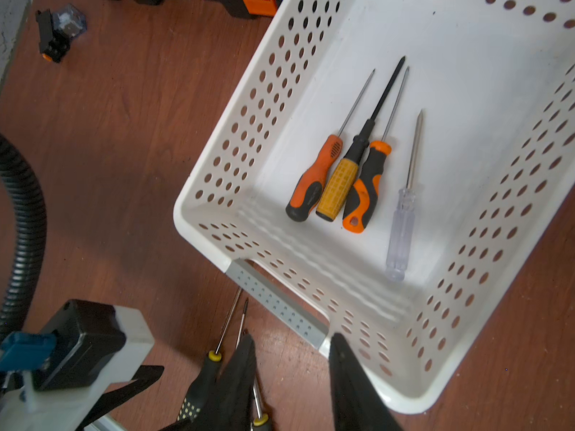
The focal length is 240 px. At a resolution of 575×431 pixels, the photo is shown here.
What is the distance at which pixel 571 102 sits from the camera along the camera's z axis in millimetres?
145

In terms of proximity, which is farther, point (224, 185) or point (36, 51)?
point (36, 51)

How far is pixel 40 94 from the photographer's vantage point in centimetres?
36.9

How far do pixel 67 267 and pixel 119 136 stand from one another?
0.580ft

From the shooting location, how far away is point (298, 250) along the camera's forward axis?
0.24 metres

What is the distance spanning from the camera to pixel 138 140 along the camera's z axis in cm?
31.2

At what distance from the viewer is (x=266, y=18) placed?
0.27 metres

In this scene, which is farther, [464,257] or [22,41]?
[22,41]

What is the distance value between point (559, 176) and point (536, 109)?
0.346 feet

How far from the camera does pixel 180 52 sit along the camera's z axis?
0.991 feet

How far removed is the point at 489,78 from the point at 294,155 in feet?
0.60

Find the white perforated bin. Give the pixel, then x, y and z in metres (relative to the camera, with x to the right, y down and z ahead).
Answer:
(245, 111), at (-0.035, -0.081, 0.201)

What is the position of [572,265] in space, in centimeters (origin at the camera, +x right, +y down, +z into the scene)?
(22.1, 3.6, 18.2)

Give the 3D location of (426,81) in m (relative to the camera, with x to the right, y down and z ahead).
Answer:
(0.129, -0.117, 0.218)

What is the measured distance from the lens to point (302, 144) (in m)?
0.25

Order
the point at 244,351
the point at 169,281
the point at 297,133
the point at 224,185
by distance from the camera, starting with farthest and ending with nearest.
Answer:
the point at 169,281, the point at 297,133, the point at 224,185, the point at 244,351

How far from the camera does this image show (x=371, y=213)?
21.1 cm

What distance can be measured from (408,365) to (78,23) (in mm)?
555
